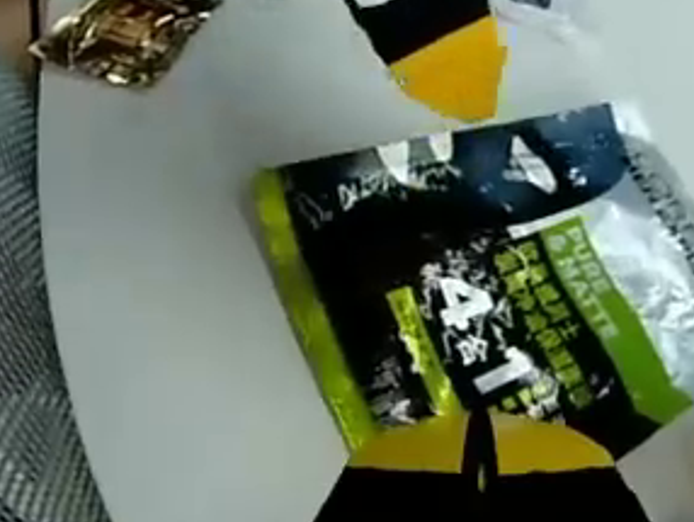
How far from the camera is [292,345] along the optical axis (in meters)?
0.134

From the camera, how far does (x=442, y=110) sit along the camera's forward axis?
124mm

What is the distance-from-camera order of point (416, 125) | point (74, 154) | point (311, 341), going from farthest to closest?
1. point (416, 125)
2. point (74, 154)
3. point (311, 341)

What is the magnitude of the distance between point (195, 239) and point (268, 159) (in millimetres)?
36

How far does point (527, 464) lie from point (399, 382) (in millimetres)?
49

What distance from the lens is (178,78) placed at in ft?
0.571

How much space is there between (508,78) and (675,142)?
0.279 ft

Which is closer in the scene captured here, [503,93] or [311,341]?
[311,341]

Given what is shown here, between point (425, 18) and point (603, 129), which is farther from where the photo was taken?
point (603, 129)

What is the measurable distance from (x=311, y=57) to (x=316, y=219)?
75 mm

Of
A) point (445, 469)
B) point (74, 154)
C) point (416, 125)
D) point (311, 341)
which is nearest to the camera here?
point (445, 469)

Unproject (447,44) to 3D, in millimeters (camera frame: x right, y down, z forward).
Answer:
(21, -47, 104)

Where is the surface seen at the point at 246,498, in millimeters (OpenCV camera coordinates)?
(-27, 57, 114)

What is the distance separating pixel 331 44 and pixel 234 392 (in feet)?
0.447

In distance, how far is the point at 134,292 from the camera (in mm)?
136

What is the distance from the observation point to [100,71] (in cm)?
17.1

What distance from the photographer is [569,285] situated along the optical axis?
145mm

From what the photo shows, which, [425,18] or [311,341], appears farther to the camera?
[311,341]

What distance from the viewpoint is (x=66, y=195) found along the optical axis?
5.77 inches

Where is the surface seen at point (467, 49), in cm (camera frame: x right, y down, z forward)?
(2.6, -4.7, 10.6)

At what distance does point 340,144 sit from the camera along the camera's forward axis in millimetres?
167

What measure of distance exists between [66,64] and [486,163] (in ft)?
0.545

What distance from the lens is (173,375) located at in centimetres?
12.6
